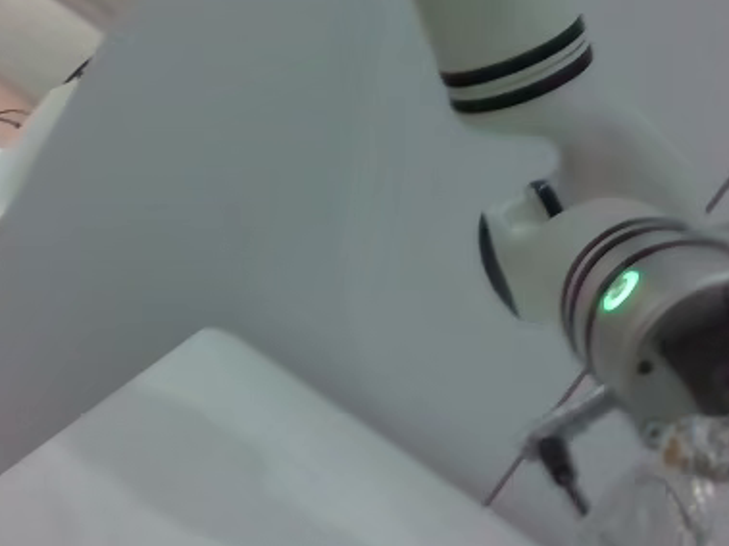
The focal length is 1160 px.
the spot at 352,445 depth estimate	70.9 cm
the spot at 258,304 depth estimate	76.6 cm
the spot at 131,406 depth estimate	58.2 cm
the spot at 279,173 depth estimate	74.8 cm
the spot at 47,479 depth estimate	48.1 cm
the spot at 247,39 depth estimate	73.6 cm
